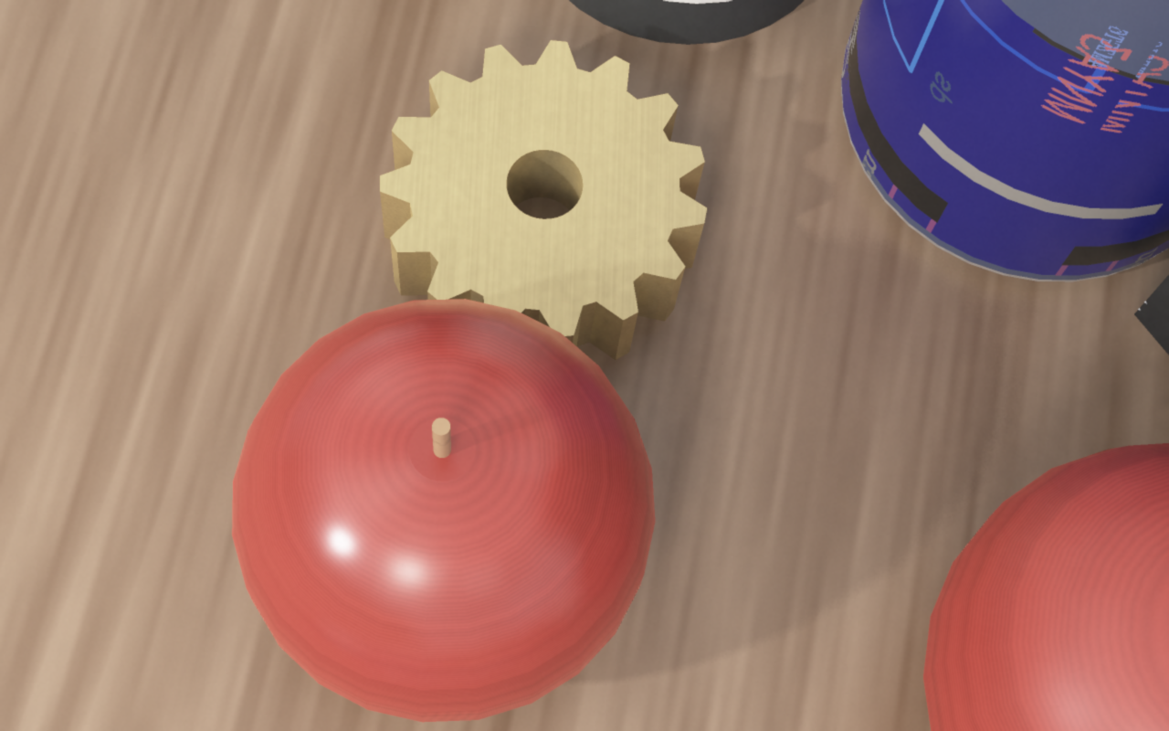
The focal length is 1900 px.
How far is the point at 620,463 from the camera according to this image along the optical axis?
279 mm

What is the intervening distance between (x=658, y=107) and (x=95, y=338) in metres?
0.107

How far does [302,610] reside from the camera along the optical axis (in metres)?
0.272

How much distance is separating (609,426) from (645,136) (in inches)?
2.80

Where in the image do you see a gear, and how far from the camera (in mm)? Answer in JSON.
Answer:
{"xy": [560, 160], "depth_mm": 332}

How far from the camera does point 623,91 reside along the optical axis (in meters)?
0.334

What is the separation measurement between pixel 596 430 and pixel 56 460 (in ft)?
0.342

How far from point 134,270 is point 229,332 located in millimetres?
21

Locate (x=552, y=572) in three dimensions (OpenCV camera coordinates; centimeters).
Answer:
(-0.4, 2.9, 26.9)

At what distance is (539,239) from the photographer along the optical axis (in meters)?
0.324

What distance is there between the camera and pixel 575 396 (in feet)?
0.912

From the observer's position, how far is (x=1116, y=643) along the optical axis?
25.8 cm

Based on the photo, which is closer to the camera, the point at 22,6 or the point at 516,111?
the point at 516,111

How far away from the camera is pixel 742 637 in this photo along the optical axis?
32.1cm

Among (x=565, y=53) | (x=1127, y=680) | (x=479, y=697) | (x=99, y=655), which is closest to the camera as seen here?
(x=1127, y=680)

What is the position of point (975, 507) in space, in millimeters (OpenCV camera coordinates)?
(68, 25, 331)

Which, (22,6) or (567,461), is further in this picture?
(22,6)

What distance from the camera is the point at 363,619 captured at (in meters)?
0.267
